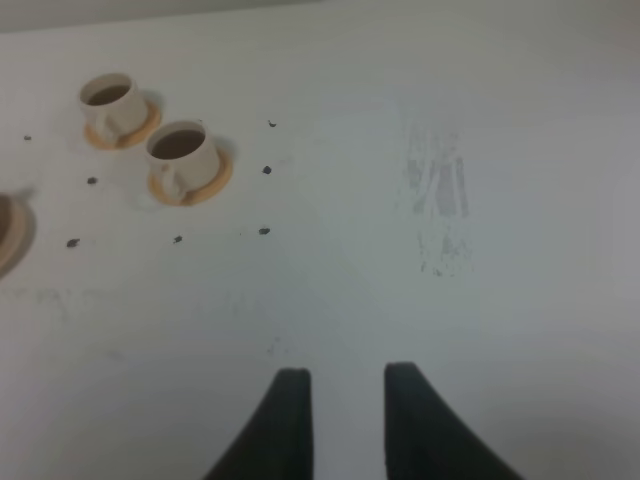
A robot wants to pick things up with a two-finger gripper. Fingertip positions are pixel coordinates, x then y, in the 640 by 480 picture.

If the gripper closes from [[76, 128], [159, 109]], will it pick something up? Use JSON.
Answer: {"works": true}

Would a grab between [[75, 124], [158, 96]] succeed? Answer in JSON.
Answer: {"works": true}

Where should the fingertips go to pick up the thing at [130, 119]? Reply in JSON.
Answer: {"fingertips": [[73, 133], [162, 99]]}

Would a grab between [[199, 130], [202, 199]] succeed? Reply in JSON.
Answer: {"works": true}

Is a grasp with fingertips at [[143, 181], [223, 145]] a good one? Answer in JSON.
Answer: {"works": true}

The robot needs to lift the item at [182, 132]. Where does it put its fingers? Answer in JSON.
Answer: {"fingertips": [[142, 180], [230, 150]]}

